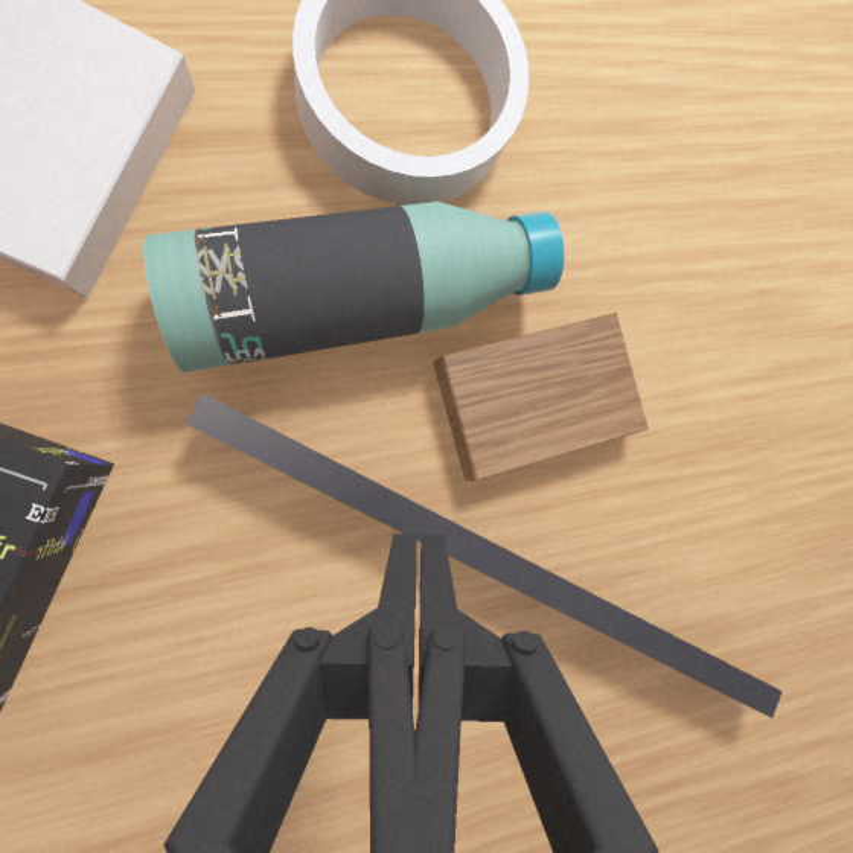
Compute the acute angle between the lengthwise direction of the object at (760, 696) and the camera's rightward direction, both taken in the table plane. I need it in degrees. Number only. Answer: 27
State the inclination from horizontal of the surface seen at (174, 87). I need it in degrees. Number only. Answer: 89
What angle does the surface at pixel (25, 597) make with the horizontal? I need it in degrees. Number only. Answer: 90
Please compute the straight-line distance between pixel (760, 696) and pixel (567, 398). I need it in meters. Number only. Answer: 0.15
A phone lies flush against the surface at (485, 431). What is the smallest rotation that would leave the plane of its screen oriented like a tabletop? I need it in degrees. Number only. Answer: 0
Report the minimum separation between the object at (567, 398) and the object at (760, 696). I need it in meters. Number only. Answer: 0.02
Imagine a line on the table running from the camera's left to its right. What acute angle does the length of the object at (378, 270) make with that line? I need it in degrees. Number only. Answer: 12
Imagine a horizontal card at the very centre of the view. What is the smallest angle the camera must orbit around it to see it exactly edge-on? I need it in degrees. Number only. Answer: 78
